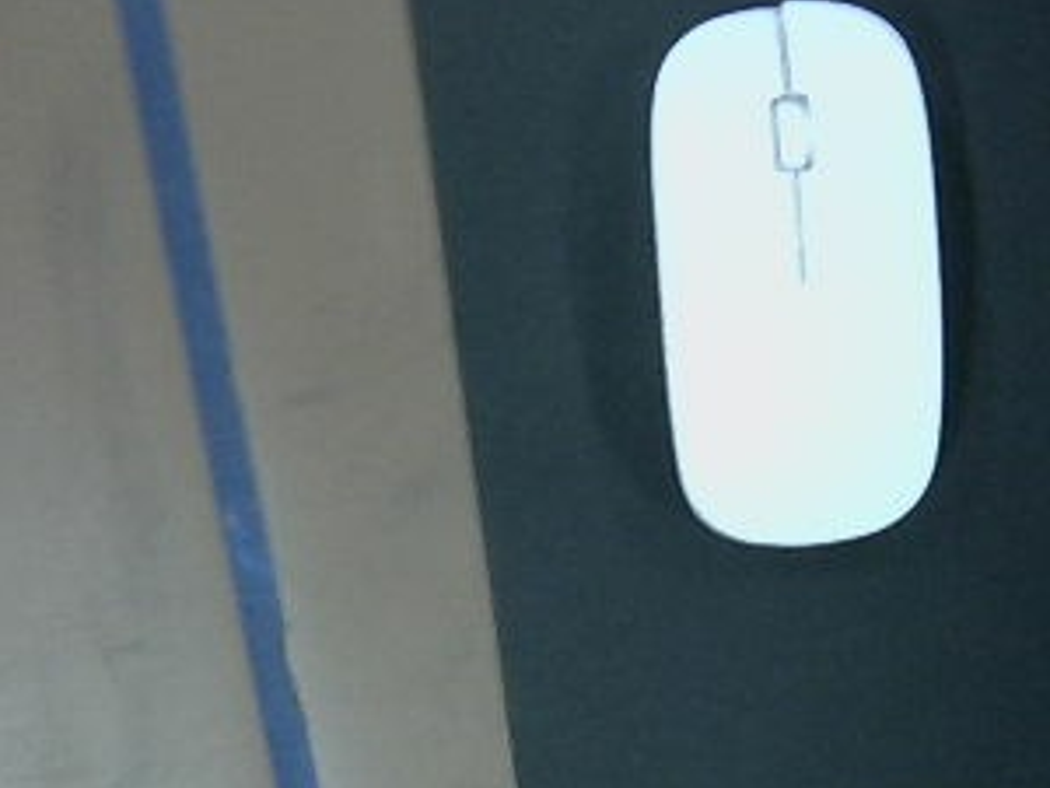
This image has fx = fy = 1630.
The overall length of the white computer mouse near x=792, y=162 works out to 4.4 inches.
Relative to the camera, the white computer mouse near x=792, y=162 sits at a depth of 13.4 inches.
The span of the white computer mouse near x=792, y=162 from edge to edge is 2.3 inches.
